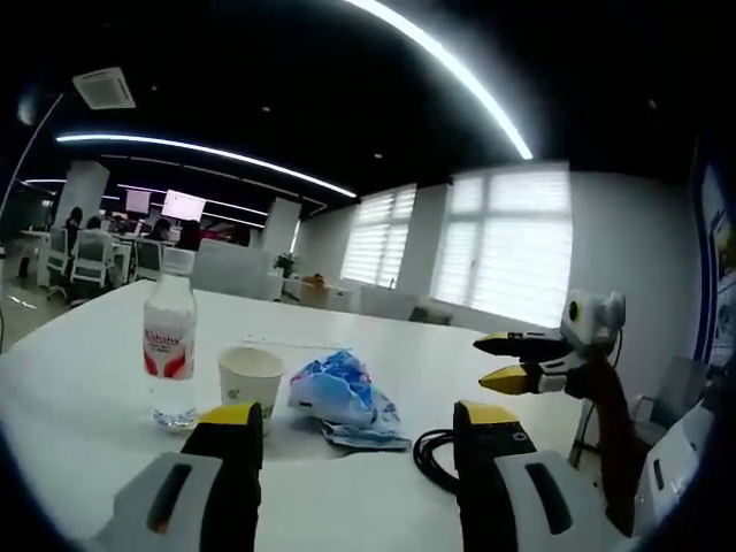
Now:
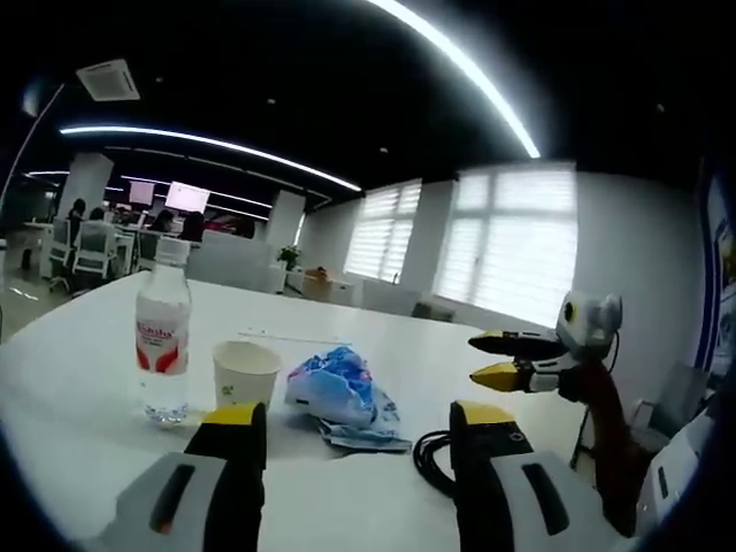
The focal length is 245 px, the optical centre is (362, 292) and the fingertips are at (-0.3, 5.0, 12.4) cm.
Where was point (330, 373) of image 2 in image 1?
[332, 375]
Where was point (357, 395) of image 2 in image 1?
[357, 397]
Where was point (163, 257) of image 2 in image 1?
[169, 266]
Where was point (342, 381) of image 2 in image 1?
[343, 383]
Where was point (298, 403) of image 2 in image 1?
[301, 405]
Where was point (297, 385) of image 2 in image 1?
[300, 389]
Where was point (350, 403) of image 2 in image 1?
[351, 404]
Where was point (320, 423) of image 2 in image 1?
[322, 424]
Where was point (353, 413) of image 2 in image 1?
[354, 414]
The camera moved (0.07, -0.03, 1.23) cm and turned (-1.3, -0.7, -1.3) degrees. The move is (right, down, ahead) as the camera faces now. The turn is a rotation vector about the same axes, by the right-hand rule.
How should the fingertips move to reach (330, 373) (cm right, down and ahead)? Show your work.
Match in image 1: (332, 375)
Lens distortion: small
Without the rotation = (332, 375) rotated by (1.3, 0.7, 1.3) degrees = (333, 368)
Disparity in y = 368 - 373 = -5 px, too small to triangulate
Depth ≈ 25.1 cm
Right of the camera ≈ -3.4 cm
Down from the camera ≈ 8.6 cm
From the fingertips = (right, down, depth) - fingertips = (-3.4, 8.6, 25.1) - (-0.3, 5.0, 12.4) = (-3.1, 3.6, 12.7) cm
Would the fingertips close on that exact spot? no
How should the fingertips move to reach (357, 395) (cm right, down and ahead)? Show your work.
Match in image 1: (357, 397)
Lens distortion: small
Without the rotation = (357, 397) rotated by (1.3, 0.7, 1.3) degrees = (358, 390)
Disparity in y = 390 - 395 = -5 px, too small to triangulate
Depth ≈ 24.9 cm
Right of the camera ≈ -0.6 cm
Down from the camera ≈ 11.1 cm
From the fingertips = (right, down, depth) - fingertips = (-0.6, 11.1, 24.9) - (-0.3, 5.0, 12.4) = (-0.3, 6.1, 12.5) cm
Would the fingertips close on that exact spot? no
